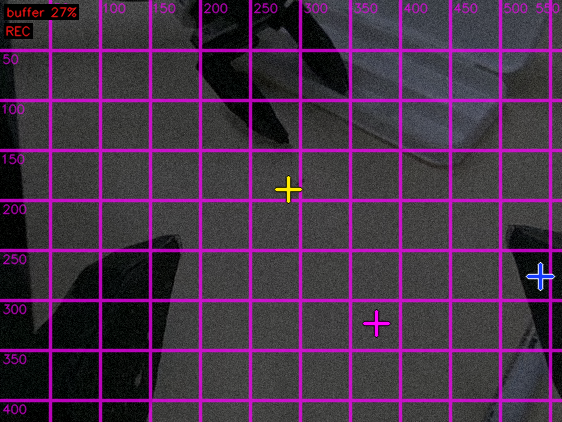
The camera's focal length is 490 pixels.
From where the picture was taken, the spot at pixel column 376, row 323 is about 237 millimetres away.
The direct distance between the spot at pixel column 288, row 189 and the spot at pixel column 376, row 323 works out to 97 millimetres.
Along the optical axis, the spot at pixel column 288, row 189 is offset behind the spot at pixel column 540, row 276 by 204 millimetres.
